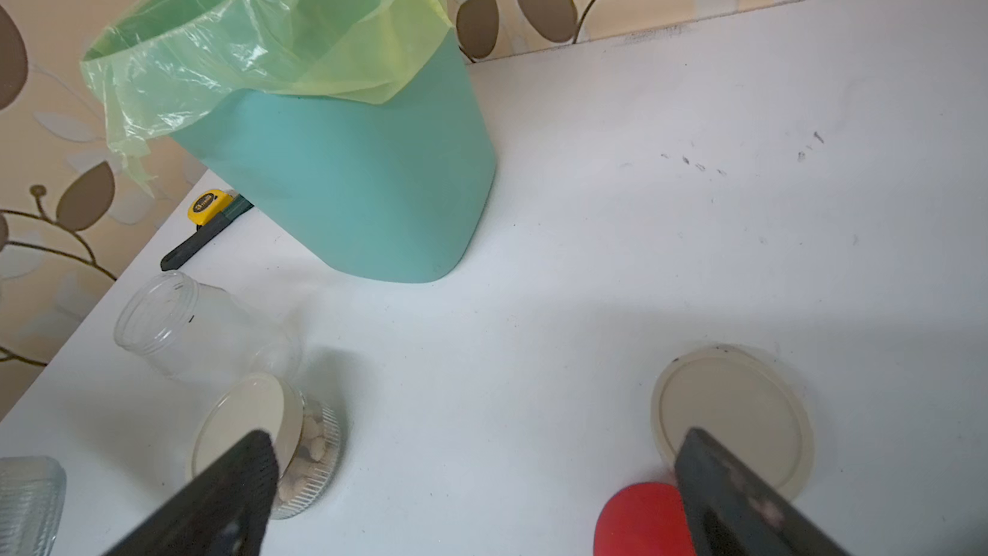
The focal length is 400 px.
How much higher or lower than the tool line is the red lid at pixel column 640, row 538, as seen by the wrist camera?
A) up: 13.7 cm
B) down: 13.7 cm
Answer:
B) down: 13.7 cm
How close are the fingertips to the loose beige lid at pixel column 733, row 419, distance-wise?
A) 33.4 cm
B) 52.4 cm
C) 21.3 cm
Answer:
C) 21.3 cm
What is the separation between the fingertips and the moldy peanuts at pixel column 311, row 448?
A) 25.6 cm
B) 40.5 cm
C) 16.2 cm
Answer:
A) 25.6 cm
Is the red lid at pixel column 640, row 538 left or right of the robot hand?
A) right
B) left
Answer:
A) right
Teleop check — nudging the hand 3 cm forward, would it still be short of the red lid at pixel column 640, row 538?
A) Yes
B) No
Answer:
A) Yes
